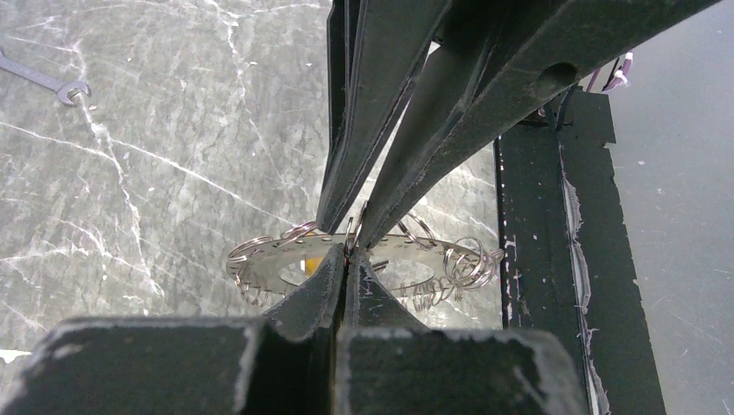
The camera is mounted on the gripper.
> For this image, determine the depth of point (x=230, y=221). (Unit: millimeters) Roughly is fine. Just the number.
362
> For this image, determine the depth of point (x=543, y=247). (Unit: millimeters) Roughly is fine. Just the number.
346
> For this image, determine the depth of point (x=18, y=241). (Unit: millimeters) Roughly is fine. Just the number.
355
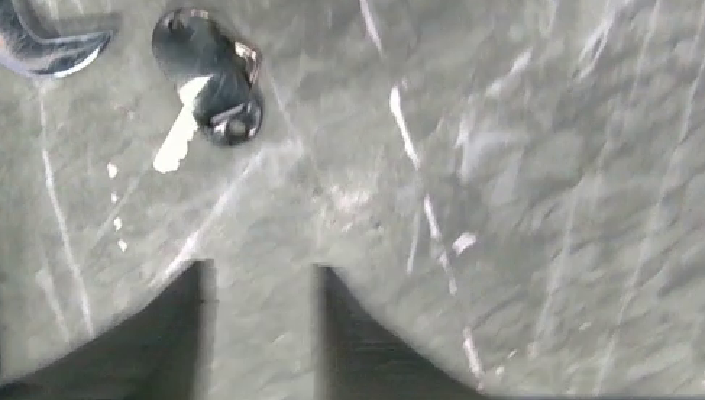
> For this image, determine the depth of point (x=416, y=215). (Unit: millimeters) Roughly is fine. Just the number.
226
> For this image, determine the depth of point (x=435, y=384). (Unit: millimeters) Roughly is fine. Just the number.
81
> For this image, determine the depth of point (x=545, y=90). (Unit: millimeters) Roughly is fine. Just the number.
209
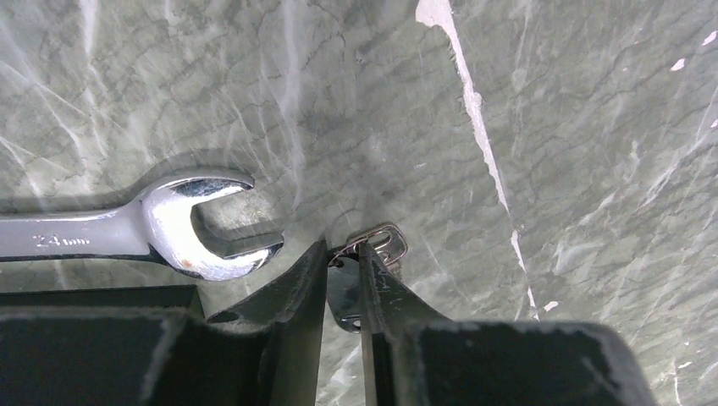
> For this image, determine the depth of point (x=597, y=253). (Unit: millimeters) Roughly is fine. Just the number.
173
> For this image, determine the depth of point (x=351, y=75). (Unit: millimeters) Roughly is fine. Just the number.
114
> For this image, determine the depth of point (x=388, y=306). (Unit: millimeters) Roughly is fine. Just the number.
81
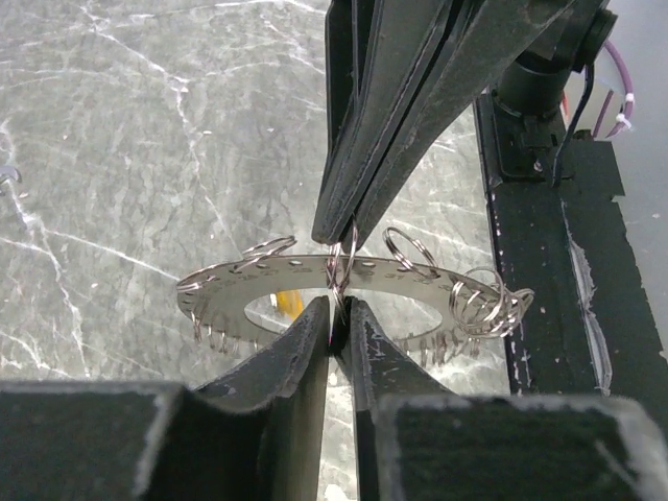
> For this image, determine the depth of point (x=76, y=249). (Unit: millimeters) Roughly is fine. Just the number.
422
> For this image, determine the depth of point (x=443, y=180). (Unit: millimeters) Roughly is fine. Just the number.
427
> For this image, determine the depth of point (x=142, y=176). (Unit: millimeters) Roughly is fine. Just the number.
457
